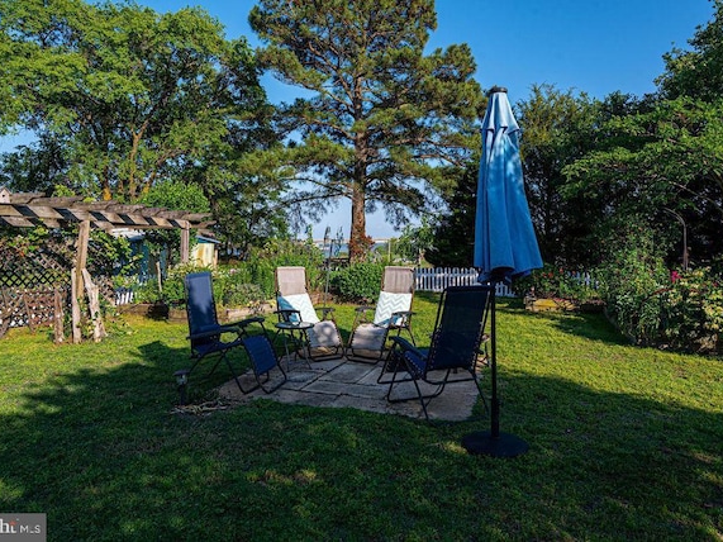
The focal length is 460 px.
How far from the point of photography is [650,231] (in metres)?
9.93

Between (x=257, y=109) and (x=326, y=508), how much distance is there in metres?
17.0

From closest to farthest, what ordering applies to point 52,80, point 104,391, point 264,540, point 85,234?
1. point 264,540
2. point 104,391
3. point 85,234
4. point 52,80

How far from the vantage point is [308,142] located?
50.0ft

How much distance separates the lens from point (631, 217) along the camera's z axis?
1043cm

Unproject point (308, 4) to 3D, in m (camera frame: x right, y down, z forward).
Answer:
(-1.86, -9.33, 15.99)

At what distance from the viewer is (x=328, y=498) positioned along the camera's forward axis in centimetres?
269

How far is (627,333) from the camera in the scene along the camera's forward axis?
7.13 meters

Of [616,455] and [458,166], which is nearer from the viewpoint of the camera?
[616,455]

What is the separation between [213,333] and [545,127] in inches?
728

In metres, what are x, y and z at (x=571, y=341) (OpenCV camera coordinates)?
(3.30, 1.10, 7.15)

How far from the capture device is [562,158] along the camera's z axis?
14.0 metres

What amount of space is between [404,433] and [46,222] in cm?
779

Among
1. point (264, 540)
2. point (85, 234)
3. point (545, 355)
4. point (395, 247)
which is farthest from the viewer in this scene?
point (395, 247)

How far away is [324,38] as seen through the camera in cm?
1655

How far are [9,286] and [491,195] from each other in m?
8.91

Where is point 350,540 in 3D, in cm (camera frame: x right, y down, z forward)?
(-6, 136, 231)

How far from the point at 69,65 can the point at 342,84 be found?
11774mm

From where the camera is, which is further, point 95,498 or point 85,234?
point 85,234

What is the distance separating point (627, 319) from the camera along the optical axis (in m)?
7.28

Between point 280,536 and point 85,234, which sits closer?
point 280,536

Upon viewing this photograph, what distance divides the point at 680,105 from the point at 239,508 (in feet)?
34.1

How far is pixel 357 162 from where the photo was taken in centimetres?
1675
